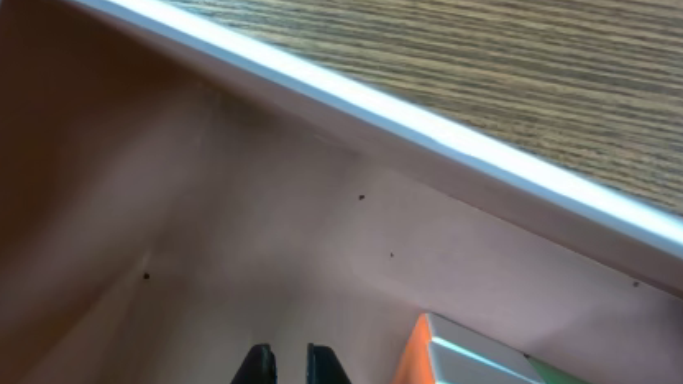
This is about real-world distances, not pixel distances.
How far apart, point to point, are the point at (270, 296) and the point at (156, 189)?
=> around 4.2 cm
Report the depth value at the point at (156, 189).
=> around 13.9 cm
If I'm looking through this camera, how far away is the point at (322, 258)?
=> around 13.9 cm
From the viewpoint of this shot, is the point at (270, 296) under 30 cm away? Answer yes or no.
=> yes
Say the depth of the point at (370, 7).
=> around 13.7 cm
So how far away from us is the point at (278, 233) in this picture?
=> around 14.0 cm
